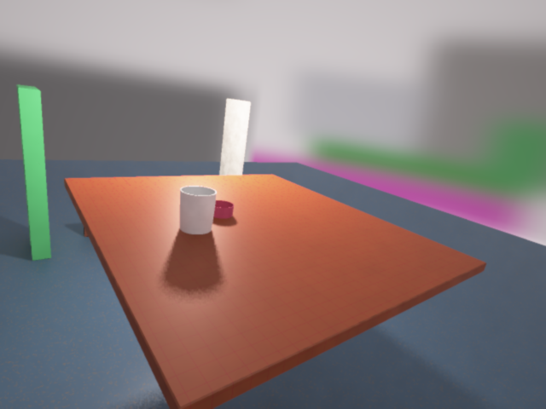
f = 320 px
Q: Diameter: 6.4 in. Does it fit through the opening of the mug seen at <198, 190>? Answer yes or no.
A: No.
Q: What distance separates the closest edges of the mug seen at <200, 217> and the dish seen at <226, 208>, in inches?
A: 1.5
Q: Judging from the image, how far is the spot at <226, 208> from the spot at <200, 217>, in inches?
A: 6.2
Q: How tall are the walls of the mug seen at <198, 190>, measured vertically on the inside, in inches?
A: 4.1
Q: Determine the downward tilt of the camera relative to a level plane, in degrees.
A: 17
